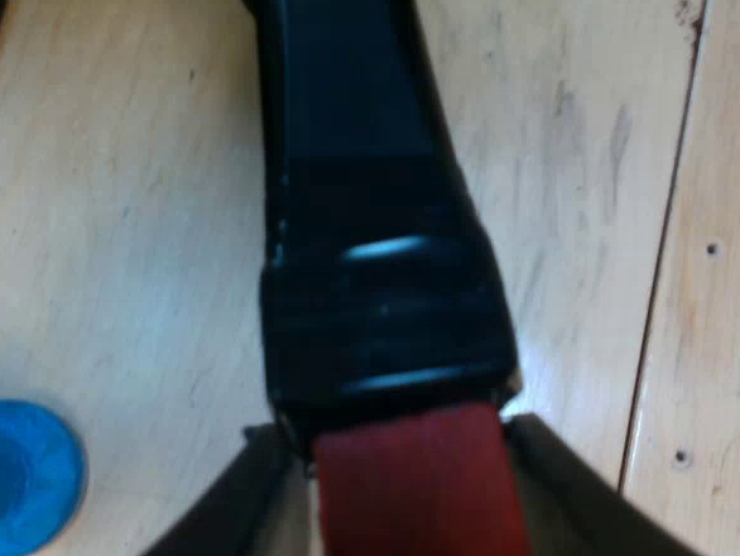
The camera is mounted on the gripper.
**the depth at the surface at 717,348? I need it in inches.**
10.0

**From the camera, how far is the surface at 591,105? I need it in inches.**
10.8

**Say the depth of the surface at 23,292. I need it in inches.**
10.6

**What distance is the surface at 611,334 from the camera at? I need it in inches.**
10.1

**If I drew a straight line from the surface at 124,241 to the surface at 698,25, how long would it be? I need it in inches.**
8.6

